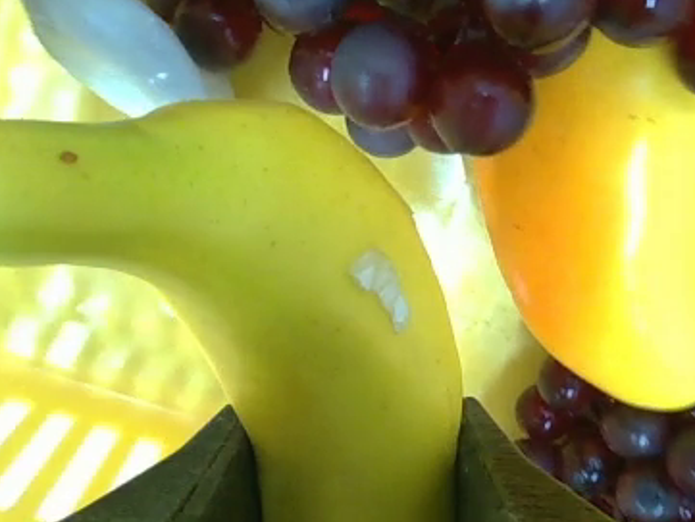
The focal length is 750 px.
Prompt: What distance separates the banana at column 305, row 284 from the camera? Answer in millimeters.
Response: about 101 millimeters

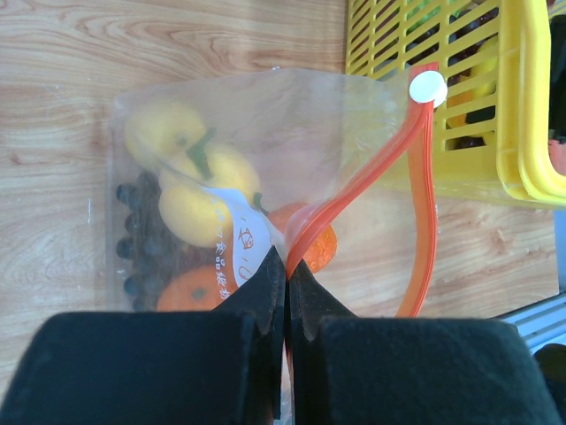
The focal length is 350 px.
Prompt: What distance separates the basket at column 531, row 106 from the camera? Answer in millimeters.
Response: about 181 millimeters

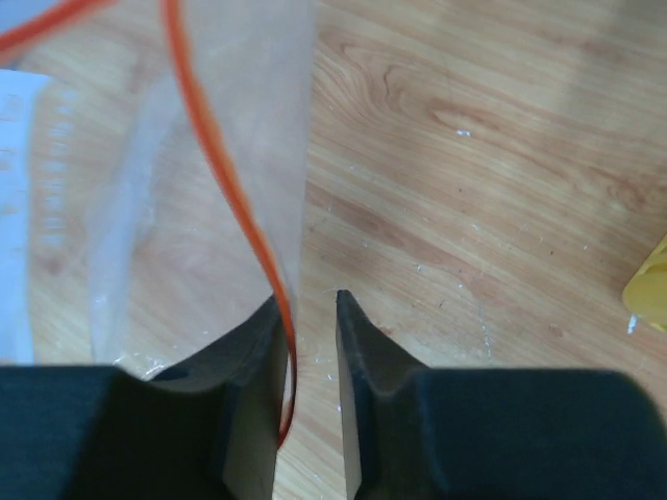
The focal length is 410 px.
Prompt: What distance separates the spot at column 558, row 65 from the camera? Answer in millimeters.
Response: about 274 millimeters

